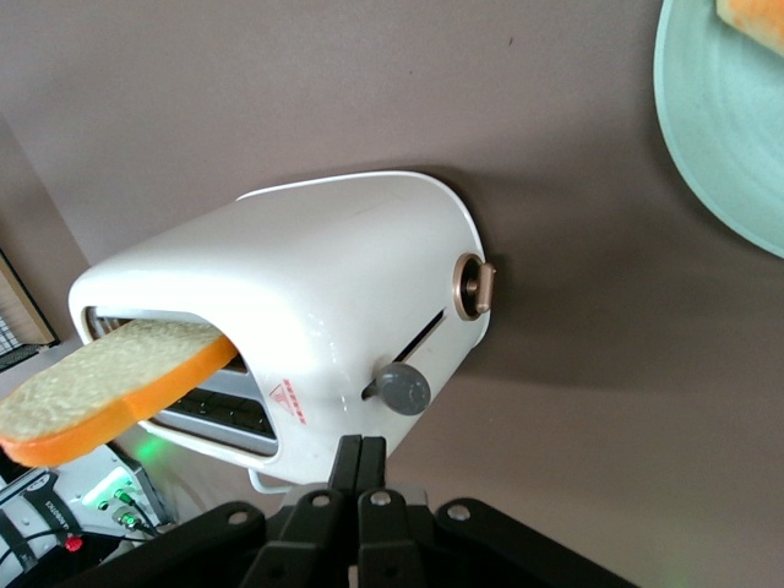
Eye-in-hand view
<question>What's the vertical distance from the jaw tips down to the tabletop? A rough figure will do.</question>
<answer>19 cm</answer>
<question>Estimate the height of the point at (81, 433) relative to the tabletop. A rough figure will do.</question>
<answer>22 cm</answer>
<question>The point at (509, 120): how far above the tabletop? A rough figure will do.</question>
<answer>0 cm</answer>
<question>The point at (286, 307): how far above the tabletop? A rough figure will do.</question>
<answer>15 cm</answer>
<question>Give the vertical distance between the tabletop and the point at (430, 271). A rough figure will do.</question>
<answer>7 cm</answer>
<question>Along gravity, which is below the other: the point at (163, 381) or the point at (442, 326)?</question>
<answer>the point at (442, 326)</answer>
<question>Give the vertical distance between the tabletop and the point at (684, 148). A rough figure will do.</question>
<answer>2 cm</answer>
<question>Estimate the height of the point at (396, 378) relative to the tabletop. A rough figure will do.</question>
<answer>15 cm</answer>
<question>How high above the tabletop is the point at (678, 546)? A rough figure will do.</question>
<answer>0 cm</answer>
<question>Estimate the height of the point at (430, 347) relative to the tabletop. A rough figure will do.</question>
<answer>10 cm</answer>
